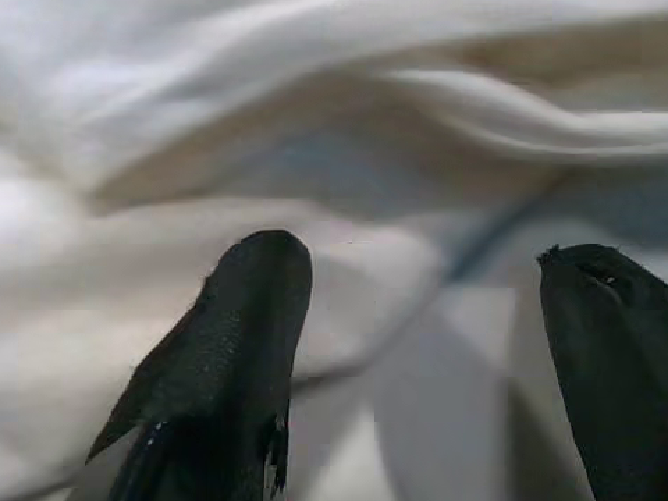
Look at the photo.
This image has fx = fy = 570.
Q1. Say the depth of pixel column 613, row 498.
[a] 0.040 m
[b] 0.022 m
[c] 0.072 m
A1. c

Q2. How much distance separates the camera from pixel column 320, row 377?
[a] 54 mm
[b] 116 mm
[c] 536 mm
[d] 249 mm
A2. b

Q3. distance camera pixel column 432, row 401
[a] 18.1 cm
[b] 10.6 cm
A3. b

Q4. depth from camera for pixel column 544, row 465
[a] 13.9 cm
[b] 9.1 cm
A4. b

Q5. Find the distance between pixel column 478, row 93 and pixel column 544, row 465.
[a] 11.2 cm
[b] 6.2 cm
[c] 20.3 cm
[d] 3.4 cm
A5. b

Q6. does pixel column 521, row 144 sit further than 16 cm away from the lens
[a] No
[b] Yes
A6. a

